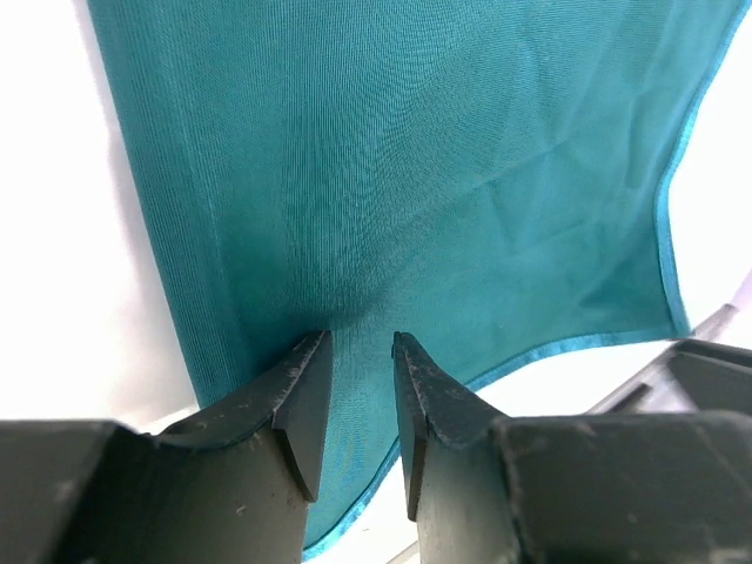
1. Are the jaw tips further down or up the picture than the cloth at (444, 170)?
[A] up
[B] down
B
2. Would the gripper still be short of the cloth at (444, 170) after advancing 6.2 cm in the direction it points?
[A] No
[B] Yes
A
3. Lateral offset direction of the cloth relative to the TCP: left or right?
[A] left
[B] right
B
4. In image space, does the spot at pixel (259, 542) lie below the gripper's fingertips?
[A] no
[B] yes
B
